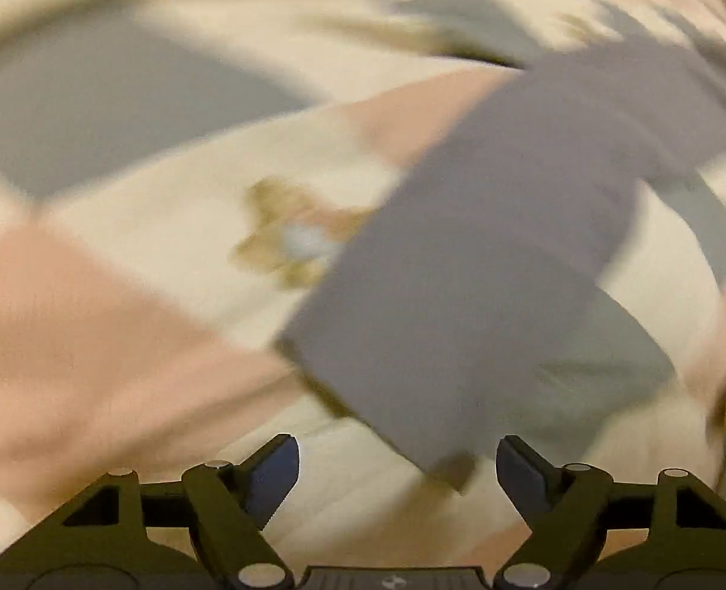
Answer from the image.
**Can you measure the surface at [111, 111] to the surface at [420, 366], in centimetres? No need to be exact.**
Somewhere around 15 centimetres.

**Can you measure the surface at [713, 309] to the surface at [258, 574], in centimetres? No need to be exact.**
Somewhere around 31 centimetres.

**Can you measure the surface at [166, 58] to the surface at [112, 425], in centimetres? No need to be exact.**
Somewhere around 14 centimetres.

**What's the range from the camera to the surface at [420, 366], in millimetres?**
It's roughly 161 millimetres from the lens.

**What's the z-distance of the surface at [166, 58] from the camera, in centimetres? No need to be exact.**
Maybe 15 centimetres.

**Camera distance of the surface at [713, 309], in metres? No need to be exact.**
0.23 metres.

